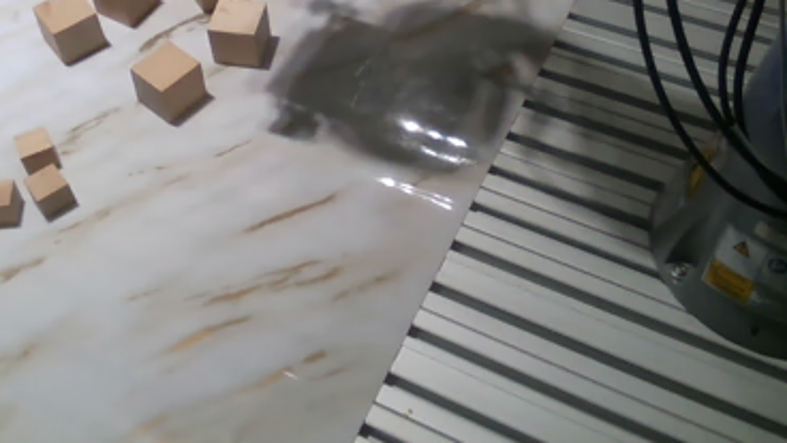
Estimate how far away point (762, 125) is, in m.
0.69
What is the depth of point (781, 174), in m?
0.67
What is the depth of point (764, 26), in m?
0.71
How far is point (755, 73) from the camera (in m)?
0.70
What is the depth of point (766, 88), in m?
0.69
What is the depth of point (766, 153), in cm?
68.0
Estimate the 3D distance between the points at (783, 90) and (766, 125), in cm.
2.6
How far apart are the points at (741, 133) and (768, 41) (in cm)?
6.9
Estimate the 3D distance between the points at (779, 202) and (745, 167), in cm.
3.2
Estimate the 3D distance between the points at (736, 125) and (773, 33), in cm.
7.0
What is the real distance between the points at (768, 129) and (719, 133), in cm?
4.6
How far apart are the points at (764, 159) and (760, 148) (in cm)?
0.8
